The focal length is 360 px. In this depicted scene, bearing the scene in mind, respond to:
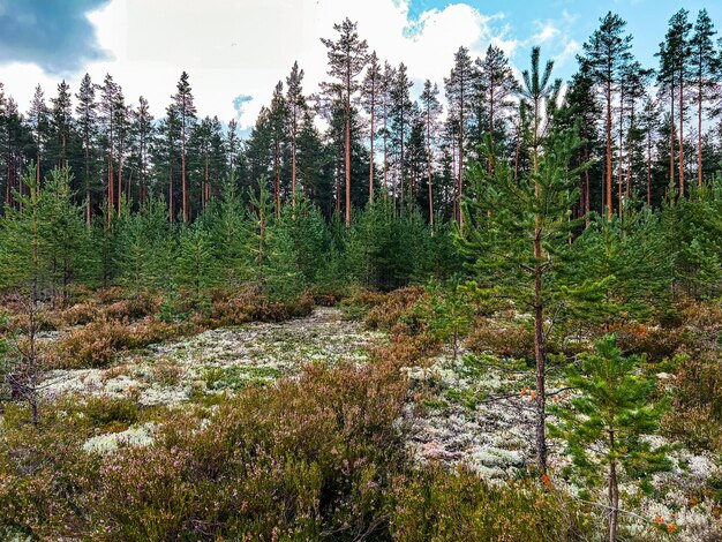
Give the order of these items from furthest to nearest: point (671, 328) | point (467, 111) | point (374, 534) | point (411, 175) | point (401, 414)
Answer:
point (411, 175)
point (467, 111)
point (671, 328)
point (401, 414)
point (374, 534)

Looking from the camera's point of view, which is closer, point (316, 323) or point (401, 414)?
point (401, 414)

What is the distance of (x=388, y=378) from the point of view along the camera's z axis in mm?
7395

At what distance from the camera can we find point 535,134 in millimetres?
5074

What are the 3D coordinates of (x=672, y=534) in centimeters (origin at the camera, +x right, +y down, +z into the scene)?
(266, 225, 311)

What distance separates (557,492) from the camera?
3604 millimetres

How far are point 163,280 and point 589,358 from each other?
71.8 feet

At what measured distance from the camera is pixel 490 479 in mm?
4367

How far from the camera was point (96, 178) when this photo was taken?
41750 mm

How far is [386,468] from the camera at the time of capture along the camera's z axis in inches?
166

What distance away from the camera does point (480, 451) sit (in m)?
5.02

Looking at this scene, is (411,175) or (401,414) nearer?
(401,414)

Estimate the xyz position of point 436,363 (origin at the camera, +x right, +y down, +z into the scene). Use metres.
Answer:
(1.90, 2.34, 9.18)

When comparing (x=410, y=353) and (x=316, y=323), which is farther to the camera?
(x=316, y=323)

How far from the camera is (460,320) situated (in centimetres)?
826

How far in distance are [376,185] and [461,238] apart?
43206 mm

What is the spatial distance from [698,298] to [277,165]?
107ft

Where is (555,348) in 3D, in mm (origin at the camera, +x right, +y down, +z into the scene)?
(5268, 2110, 9875)

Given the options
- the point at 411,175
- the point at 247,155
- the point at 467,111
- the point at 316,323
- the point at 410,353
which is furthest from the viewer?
the point at 247,155

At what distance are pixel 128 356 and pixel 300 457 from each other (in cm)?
849

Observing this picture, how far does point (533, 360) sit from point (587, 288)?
6.21 meters

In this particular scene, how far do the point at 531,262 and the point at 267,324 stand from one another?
12.5m

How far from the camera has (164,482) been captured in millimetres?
3500
